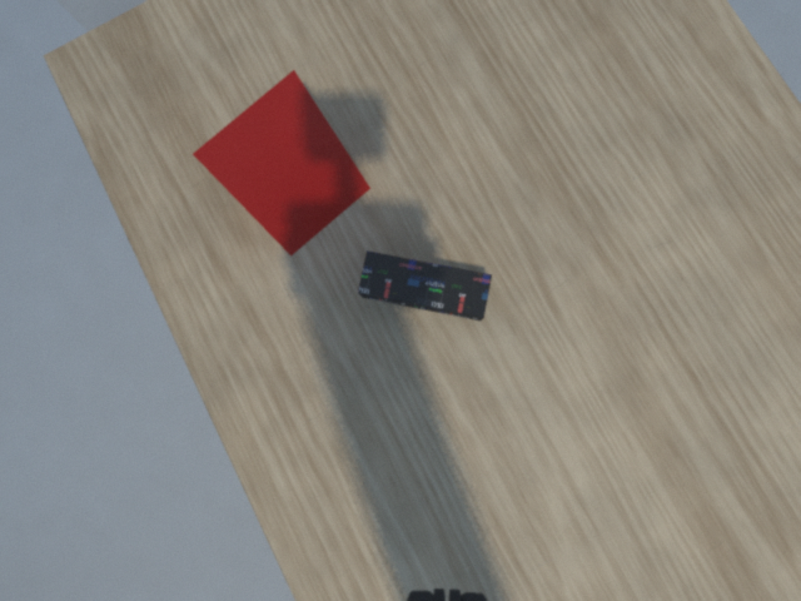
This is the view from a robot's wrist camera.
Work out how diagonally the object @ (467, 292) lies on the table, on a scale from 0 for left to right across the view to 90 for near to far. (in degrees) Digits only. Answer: 12
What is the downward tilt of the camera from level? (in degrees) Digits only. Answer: 81
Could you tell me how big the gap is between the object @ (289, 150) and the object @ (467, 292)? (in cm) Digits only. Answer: 4.3
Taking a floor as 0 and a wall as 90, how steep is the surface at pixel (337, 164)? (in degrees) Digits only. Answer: 60
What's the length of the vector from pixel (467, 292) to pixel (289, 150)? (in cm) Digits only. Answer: 15.6
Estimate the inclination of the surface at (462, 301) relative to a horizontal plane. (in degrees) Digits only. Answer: 0
